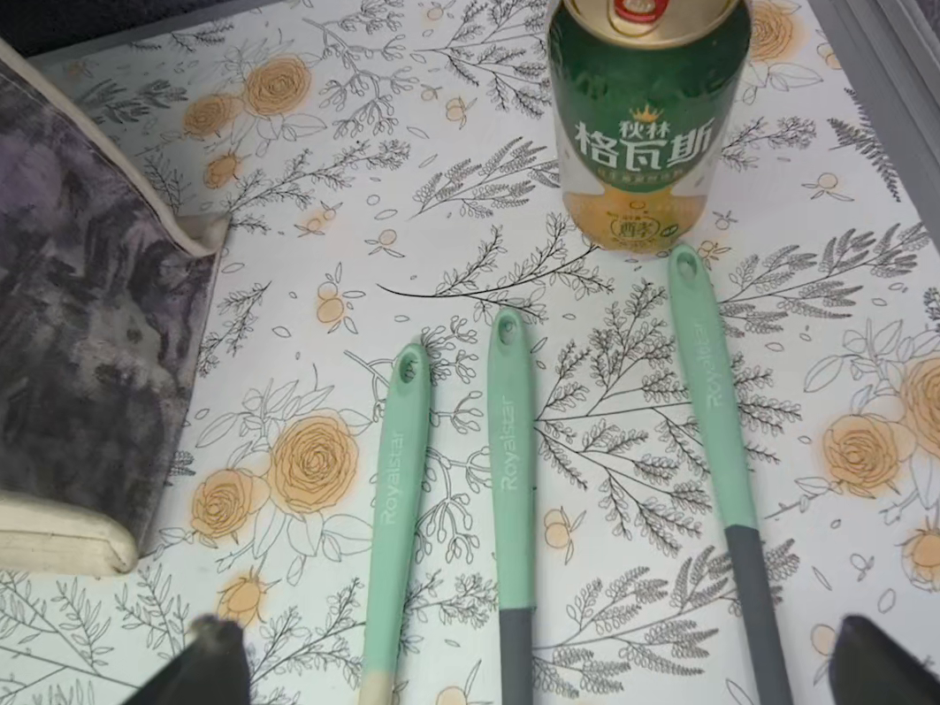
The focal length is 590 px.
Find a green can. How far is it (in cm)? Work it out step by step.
Pixel: (650, 29)
Edge pixels: (548, 56), (733, 95)
Span in pixels = √((733 − 548)² + (95 − 56)²) = 189 px
Physical span ≈ 5.9 cm
Distance from the camera = focal length × physical span / span in pixels = 590 × 5.9 / 189 = 18.4 cm
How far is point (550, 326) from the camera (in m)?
0.267
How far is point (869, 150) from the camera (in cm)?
28.0
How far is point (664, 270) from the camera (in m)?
0.270
